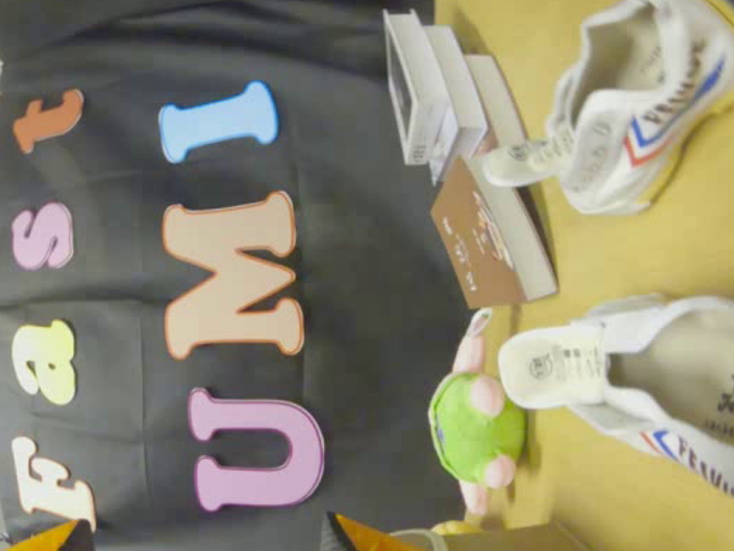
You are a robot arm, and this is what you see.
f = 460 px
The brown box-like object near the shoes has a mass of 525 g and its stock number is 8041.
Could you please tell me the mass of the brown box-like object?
The brown box-like object has a mass of 525 g.
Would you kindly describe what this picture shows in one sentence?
White sneakers, a green and pink plush toy and some books or boxes sit on a yellow surface, in front of a black cloth with colourful letters spelling "Fast UMI".
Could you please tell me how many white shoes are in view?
There are two white shoes in view.
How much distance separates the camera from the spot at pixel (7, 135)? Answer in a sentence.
In this image, the depth of the spot at pixel (7, 135) is roughly 1095 millimetres.
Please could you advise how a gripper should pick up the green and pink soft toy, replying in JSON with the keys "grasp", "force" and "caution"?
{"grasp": "close the fingers around the round green body", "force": "gentle", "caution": "avoid pulling on the pink limbs and avoid bumping the shoe next to it"}
